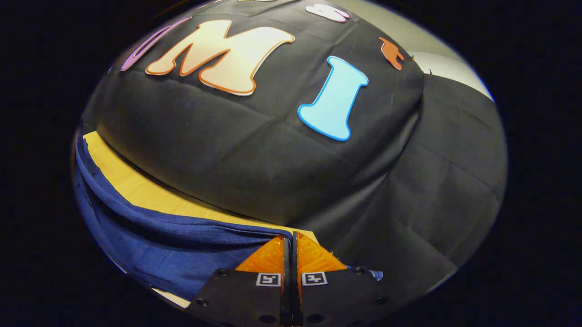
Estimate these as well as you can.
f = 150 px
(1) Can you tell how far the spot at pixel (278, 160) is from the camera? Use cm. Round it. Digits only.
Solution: 34
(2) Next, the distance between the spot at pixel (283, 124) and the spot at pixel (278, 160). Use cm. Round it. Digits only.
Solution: 9
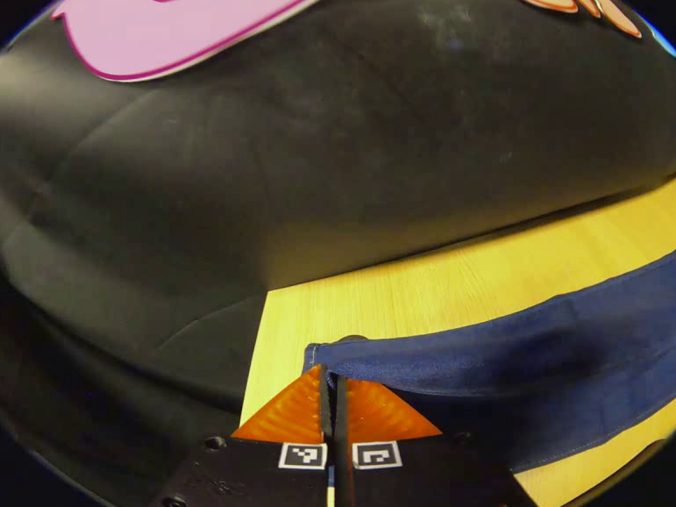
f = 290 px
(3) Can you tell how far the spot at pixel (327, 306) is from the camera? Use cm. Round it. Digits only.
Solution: 41
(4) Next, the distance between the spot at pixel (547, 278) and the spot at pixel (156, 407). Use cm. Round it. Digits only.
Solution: 79
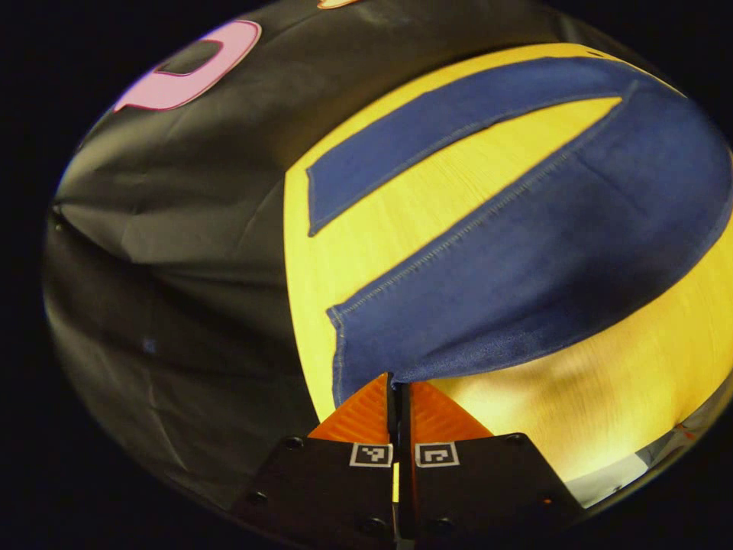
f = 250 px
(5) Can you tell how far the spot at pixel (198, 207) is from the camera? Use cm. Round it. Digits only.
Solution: 52
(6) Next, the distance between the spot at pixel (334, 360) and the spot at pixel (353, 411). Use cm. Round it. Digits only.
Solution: 17
